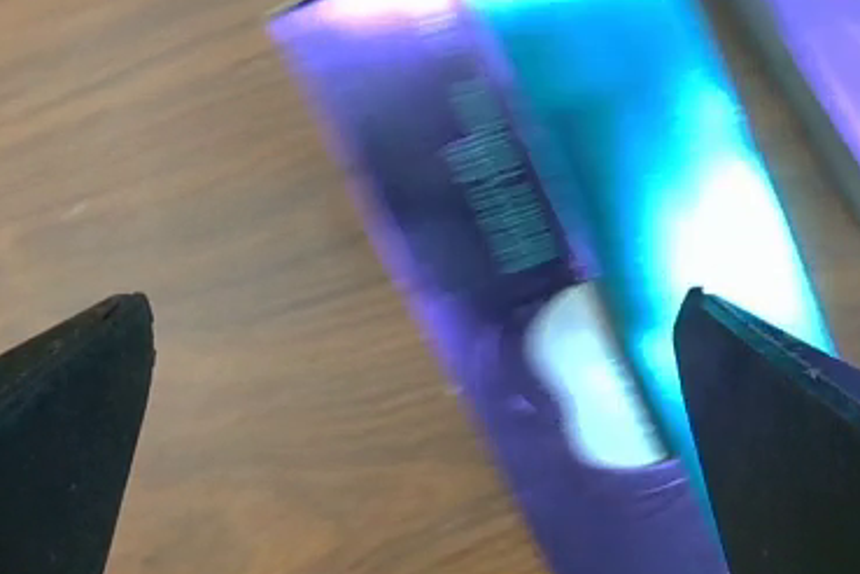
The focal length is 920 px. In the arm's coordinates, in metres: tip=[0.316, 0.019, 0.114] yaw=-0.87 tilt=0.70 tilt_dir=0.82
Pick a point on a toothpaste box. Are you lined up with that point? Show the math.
Toothpaste box: at (392, 61)
Going straight down, the gripper lands at: (439, 239)
Gap right in the picture ≈ -0.010 m
Gap up in the picture ≈ 0.039 m
Picture right, in the arm's axes = (cos(yaw), sin(yaw)) = (cos(-0.87), sin(-0.87)) = (0.645, -0.764)
Picture up, in the arm's axes = (-sin(yaw), cos(yaw)) = (0.764, 0.645)
Move = gap right · picture right + gap up · picture up = -0.010 · (0.645, -0.764) + 0.039 · (0.764, 0.645) = (0.023, 0.033) m
Goal = tip + move = (0.316, 0.019) + (0.023, 0.033) = (0.339, 0.052) m
Length of the move = √(0.023² + 0.033²) = 0.040 m
Lined up (within 0.02 m)? 0.040 ≥ 0.02, so no
